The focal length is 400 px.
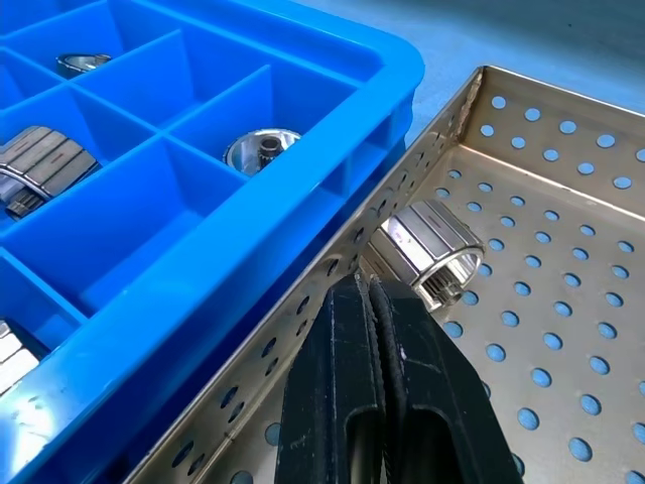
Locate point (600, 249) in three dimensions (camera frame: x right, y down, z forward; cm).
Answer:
(11.4, 0.1, 15.9)

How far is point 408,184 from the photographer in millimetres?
155

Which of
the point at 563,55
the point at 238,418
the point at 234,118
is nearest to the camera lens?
the point at 238,418

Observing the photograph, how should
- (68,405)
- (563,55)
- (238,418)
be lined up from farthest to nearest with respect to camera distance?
(563,55) → (238,418) → (68,405)

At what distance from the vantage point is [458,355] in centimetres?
6.7

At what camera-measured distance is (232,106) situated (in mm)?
147

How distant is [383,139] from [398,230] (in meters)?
0.030

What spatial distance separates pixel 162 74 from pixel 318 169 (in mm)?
114

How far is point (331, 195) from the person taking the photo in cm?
11.9

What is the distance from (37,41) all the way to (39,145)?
0.081 meters

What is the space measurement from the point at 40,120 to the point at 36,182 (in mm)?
35

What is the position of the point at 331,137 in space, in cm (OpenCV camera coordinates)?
(0.3, -3.0, 10.7)

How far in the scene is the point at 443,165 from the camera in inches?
7.32

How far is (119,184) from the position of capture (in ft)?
0.400

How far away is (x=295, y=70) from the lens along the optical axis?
0.485 feet

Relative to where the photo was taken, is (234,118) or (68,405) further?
(234,118)

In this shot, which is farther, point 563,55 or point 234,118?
point 563,55

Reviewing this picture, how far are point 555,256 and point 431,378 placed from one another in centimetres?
12.3

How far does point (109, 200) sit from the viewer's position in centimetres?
12.2

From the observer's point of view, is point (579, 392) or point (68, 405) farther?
point (579, 392)

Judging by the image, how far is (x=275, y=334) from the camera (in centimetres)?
10.4

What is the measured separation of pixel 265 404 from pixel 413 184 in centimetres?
10.2

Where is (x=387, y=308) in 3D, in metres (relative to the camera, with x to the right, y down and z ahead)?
(0.013, 0.012, 0.076)
